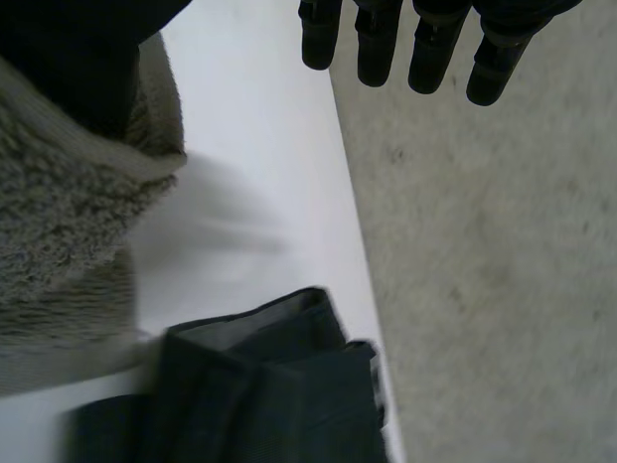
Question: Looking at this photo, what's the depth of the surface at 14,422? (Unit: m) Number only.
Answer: 0.134

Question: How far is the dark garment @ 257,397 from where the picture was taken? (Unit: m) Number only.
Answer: 0.113

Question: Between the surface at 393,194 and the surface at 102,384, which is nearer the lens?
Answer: surface at 102,384

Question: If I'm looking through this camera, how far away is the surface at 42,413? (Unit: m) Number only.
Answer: 0.142

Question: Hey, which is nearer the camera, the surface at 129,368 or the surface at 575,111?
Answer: surface at 129,368

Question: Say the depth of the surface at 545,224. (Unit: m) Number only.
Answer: 0.462

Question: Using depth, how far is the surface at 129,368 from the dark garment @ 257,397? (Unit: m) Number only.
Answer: 0.094

